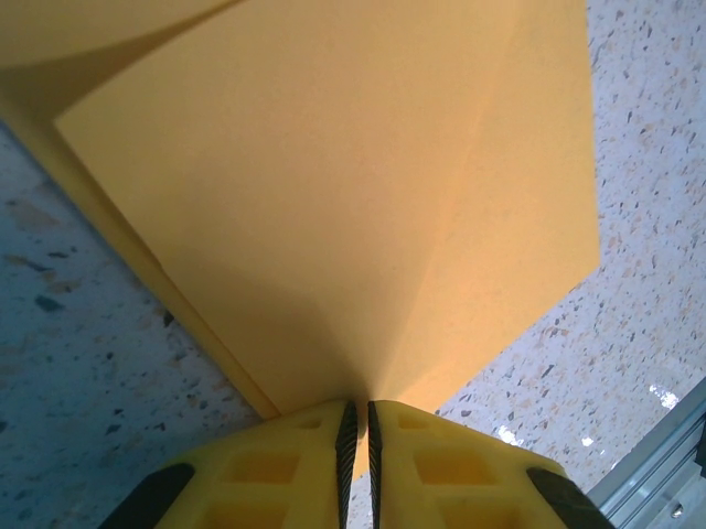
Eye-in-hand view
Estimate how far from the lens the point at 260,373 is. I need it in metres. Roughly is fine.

Maybe 0.08 metres.

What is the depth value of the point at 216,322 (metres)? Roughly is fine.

About 0.07 metres.

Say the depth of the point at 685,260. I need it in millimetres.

Estimated at 157 millimetres.

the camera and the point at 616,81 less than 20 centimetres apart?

yes

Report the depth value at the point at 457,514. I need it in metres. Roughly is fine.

It's roughly 0.06 metres from the lens.

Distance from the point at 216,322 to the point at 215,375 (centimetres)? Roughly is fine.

I get 1 centimetre.

